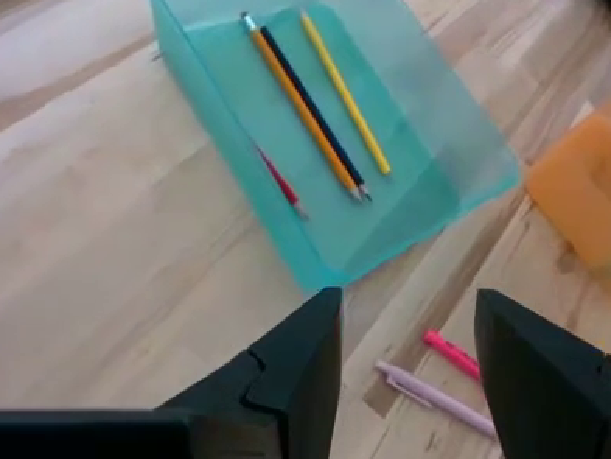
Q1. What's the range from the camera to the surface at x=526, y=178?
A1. 45.8 centimeters

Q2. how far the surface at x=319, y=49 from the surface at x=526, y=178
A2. 22.6 centimeters

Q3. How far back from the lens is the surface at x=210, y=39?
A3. 41.9 centimeters

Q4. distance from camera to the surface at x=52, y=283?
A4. 32.4 centimeters

